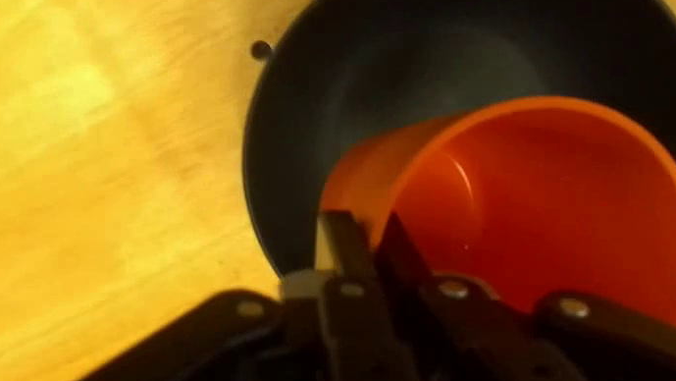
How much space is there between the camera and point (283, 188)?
0.31m

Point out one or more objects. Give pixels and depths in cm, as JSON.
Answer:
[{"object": "cup", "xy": [564, 211], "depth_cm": 21.6}, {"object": "bowl", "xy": [466, 5], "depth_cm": 31.4}]

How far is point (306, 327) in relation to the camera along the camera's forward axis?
125 millimetres

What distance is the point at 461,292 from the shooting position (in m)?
0.13

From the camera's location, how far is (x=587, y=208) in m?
0.21

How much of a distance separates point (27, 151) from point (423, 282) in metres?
0.28

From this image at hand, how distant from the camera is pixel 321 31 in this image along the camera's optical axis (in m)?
0.29

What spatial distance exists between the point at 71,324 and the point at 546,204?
0.27 metres

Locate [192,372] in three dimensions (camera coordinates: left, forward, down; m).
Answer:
(0.021, 0.102, 0.026)

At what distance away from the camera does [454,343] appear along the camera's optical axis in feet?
0.38

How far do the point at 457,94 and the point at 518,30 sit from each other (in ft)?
0.12

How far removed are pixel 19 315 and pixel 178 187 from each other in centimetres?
12.3

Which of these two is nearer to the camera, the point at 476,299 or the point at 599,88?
the point at 476,299

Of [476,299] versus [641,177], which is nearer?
[476,299]

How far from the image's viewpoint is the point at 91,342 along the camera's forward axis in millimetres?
386

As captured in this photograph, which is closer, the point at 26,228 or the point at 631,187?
the point at 631,187

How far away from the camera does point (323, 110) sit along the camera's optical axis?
0.33 metres

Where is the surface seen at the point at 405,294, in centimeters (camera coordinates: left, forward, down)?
(-1.2, 14.1, 2.0)
